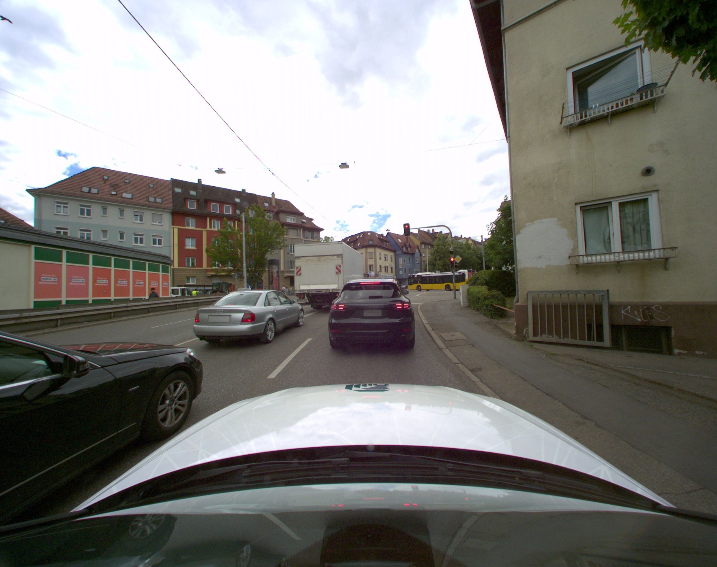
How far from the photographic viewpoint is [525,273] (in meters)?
6.28

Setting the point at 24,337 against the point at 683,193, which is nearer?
the point at 24,337

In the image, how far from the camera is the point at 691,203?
485 centimetres

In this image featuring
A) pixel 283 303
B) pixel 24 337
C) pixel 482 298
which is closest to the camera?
pixel 24 337

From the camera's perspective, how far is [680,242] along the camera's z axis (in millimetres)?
4904

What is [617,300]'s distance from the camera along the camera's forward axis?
17.6ft

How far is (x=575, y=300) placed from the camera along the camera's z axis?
5623 mm

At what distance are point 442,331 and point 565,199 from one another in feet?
13.7

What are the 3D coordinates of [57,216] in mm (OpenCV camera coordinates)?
(-40478, -8551, 35427)

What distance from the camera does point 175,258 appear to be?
42.9 meters

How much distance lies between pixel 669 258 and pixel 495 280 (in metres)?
11.1

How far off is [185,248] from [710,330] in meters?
53.1

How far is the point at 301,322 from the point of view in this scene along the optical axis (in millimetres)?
9619

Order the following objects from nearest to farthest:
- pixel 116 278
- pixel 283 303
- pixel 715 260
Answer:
pixel 715 260, pixel 283 303, pixel 116 278

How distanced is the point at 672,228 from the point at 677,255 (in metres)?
0.48

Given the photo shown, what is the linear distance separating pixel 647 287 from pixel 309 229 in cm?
5621

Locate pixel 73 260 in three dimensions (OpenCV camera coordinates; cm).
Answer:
(-1348, -99, 1247)

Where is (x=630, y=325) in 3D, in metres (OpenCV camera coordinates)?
(5.32, 0.86, 5.35)

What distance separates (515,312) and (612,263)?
2019 millimetres

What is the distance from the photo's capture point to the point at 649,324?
504 centimetres

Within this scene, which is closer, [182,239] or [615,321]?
[615,321]

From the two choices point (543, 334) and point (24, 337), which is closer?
point (24, 337)

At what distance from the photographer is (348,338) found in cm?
561
